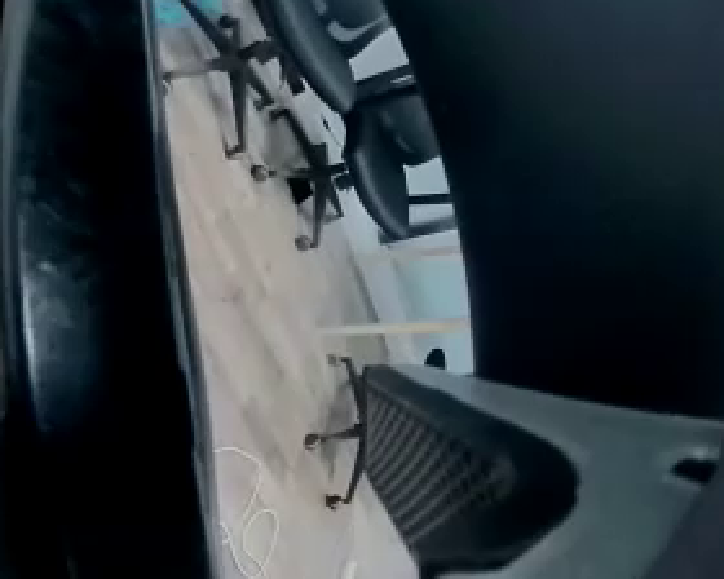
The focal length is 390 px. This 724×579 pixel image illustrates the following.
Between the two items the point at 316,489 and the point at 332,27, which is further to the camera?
the point at 316,489

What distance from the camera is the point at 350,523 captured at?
2.001 meters

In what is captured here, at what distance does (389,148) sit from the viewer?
5.401 feet

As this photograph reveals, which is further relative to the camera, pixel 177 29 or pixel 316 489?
pixel 316 489

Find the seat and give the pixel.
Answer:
(76, 311)

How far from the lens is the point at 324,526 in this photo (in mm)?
1757

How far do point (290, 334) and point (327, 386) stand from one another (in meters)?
0.384

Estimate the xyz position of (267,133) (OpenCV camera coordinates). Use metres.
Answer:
(-0.381, -0.668, 1.548)

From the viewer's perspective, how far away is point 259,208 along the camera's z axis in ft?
4.794

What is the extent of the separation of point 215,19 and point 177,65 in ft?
1.287

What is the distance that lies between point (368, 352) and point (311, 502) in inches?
36.57

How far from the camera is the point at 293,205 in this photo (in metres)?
1.724

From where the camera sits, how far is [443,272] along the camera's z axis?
264.3 cm

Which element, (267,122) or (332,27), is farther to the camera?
(267,122)

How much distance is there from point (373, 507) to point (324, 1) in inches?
101.11

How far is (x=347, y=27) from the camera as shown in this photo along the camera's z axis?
1.284 m

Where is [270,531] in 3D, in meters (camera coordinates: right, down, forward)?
(-0.279, 0.919, 1.401)

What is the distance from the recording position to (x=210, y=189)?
3.903 ft
